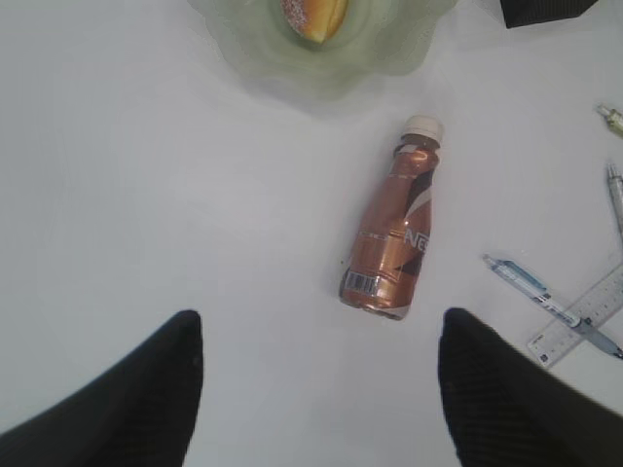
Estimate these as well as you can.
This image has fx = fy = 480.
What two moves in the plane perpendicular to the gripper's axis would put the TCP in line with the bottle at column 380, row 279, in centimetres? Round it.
Go 5 centimetres to the right and 10 centimetres down.
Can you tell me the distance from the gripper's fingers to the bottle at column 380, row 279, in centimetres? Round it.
Roughly 24 centimetres.
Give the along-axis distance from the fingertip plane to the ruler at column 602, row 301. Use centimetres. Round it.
Still 26 centimetres.
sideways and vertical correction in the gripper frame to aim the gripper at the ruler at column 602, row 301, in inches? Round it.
The alignment correction needed for the ruler at column 602, row 301 in the tool frame is 10 inches to the right and 6 inches down.
